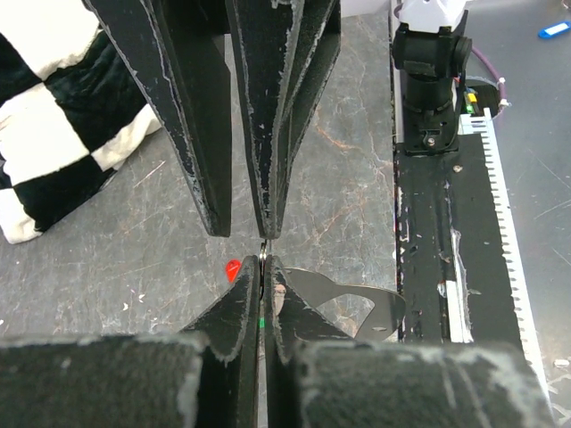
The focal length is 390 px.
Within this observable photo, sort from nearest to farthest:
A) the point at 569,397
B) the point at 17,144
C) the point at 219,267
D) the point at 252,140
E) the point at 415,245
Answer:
the point at 252,140 < the point at 569,397 < the point at 415,245 < the point at 219,267 < the point at 17,144

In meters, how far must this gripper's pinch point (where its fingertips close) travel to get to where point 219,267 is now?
0.375

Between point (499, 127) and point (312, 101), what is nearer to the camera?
point (312, 101)

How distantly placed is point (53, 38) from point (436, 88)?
55.0 centimetres

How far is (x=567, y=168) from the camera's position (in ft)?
1.591

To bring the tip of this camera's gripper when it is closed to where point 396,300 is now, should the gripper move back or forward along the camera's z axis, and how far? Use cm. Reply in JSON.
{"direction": "forward", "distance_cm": 29.3}

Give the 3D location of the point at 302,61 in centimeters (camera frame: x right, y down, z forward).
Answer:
(0.5, -4.6, 11.7)

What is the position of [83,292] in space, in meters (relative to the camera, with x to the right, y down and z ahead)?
(-0.289, 0.113, 0.535)

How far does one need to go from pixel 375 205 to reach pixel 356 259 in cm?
8.3

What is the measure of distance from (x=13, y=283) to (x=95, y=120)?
281 mm

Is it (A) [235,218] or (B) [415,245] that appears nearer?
(B) [415,245]

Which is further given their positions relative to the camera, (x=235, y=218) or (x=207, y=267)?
(x=235, y=218)

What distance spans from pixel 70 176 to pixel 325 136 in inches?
15.62

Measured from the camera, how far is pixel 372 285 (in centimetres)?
45.7

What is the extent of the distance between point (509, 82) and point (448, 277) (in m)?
0.331

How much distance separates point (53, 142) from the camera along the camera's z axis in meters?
0.547

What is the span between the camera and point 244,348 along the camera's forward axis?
0.220ft

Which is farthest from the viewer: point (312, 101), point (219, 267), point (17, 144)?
point (17, 144)

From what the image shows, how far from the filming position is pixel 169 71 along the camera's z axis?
0.323 feet

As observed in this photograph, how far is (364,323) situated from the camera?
1.430 ft

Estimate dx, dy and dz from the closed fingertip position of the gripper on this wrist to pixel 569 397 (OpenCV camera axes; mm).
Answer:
(269, 149, 213)

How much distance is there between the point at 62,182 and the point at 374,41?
579 millimetres

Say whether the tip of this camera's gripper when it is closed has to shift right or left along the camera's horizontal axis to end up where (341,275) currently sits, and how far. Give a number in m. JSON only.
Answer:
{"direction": "right", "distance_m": 0.076}

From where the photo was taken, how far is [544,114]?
53.5 cm

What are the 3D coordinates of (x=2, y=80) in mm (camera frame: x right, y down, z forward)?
(-404, -190, 527)

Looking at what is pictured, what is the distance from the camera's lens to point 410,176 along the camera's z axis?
526 mm

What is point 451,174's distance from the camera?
1.685 feet
